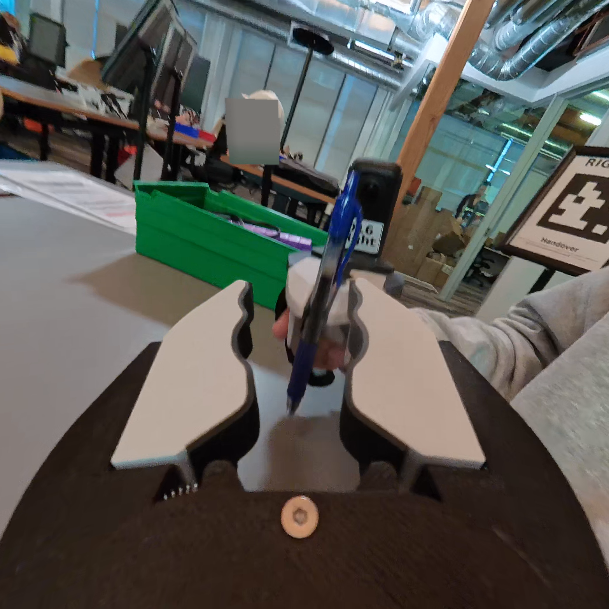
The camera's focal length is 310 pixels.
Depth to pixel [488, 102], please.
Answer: Pixel [488, 102] sits about 4562 mm away.
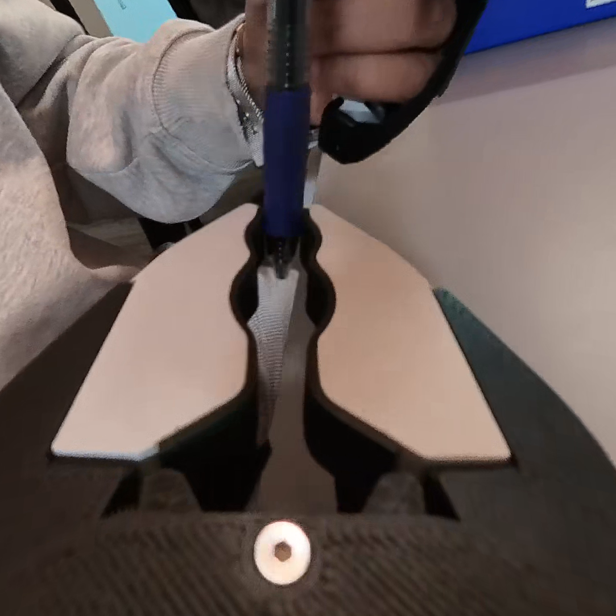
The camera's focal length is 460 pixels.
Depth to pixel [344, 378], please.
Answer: Pixel [344, 378] sits about 79 mm away.
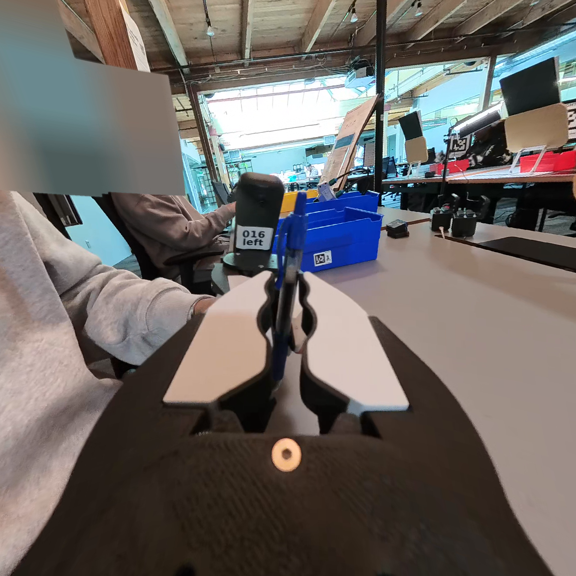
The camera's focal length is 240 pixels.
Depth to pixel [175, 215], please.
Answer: Pixel [175, 215] sits about 976 mm away.
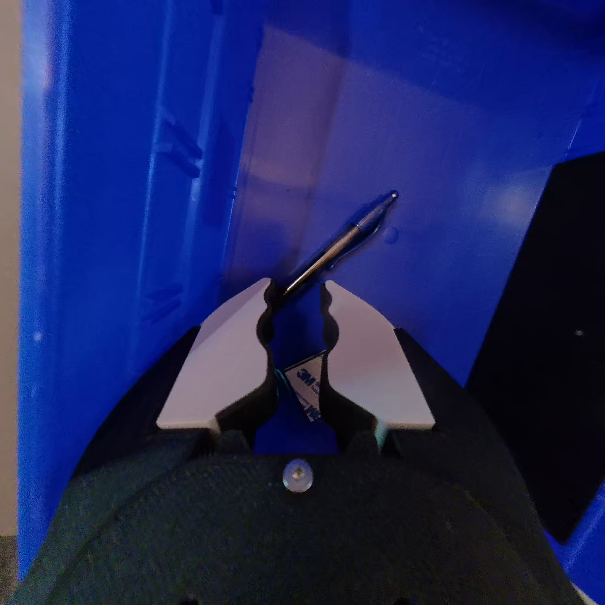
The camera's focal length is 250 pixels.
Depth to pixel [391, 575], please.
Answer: Pixel [391, 575] sits about 39 mm away.
